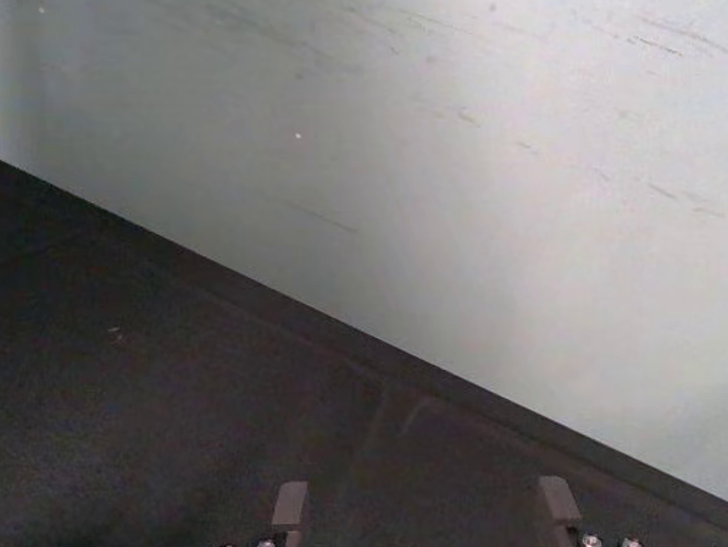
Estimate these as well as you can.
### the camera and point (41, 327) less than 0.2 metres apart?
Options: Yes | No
No

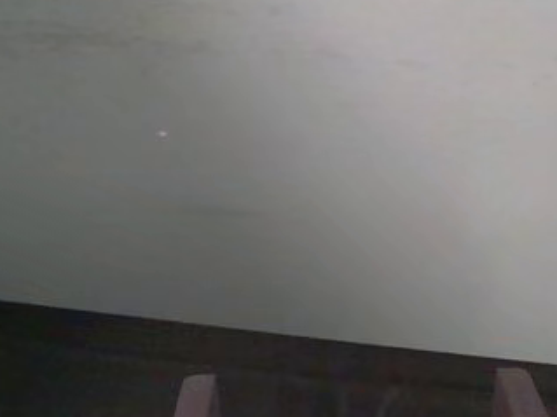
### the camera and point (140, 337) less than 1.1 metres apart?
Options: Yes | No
Yes

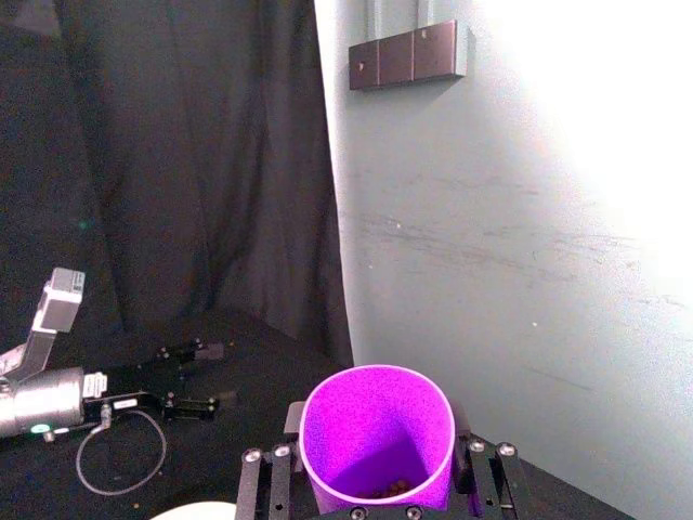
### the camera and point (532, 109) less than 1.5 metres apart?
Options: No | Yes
Yes

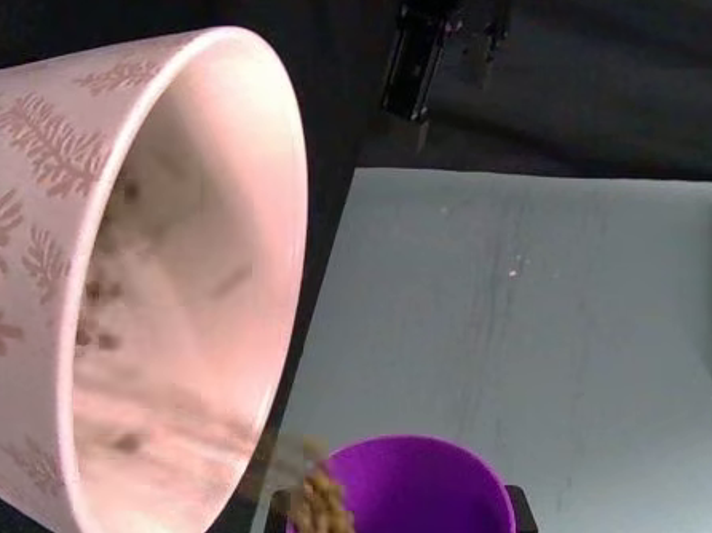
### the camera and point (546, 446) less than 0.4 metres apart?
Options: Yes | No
No

